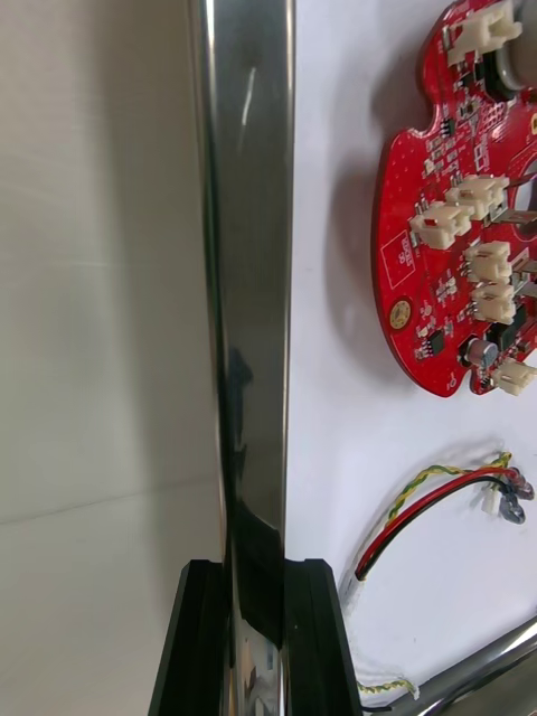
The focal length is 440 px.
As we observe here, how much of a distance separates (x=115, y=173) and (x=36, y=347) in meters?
0.05

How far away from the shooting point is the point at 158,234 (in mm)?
106

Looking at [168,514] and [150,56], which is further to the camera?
[168,514]

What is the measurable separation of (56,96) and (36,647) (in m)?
0.17

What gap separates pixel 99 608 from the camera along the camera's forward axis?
0.15m

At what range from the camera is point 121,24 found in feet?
0.29

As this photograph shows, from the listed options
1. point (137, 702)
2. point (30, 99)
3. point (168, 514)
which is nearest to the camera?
point (30, 99)

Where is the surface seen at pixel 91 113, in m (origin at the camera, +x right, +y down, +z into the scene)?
(-0.035, -0.051, 0.092)

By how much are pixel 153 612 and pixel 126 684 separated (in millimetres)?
40

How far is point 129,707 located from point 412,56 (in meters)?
0.25

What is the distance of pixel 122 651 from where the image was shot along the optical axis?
16.3 cm

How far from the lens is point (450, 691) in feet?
0.90

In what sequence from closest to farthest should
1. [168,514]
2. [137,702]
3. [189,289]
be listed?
[189,289] < [168,514] < [137,702]

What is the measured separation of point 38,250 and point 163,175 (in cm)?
3.3

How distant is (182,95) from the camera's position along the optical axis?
0.315ft

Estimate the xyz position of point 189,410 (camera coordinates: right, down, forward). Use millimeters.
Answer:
(-20, 15, 129)

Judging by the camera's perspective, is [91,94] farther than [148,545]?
No

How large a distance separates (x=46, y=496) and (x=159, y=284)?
0.229 feet

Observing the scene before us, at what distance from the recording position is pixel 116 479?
0.429 ft

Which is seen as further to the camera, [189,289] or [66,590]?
[66,590]

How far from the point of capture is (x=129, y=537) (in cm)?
14.1

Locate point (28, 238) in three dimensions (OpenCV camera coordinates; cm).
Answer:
(-5.1, -2.6, 9.8)

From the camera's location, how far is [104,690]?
0.554 ft
